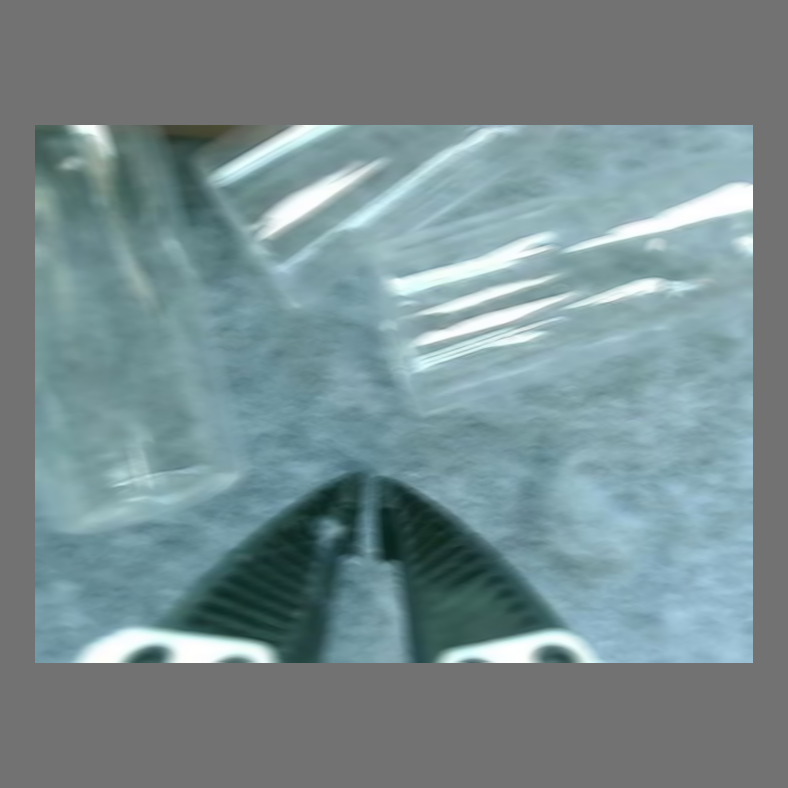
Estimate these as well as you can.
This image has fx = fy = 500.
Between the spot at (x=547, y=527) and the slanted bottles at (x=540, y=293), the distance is 0.063 meters.
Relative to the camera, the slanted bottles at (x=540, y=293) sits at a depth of 0.141 meters.
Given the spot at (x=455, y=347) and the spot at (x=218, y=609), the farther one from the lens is the spot at (x=455, y=347).
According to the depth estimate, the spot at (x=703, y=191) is 0.145 meters from the camera.
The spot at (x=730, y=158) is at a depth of 0.146 meters.
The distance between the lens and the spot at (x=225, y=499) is 0.133 meters.
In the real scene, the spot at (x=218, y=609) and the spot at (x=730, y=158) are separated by 0.174 meters, point to point.
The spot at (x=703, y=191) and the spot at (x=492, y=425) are 0.091 meters apart.
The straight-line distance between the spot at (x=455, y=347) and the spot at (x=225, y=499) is 0.073 meters.
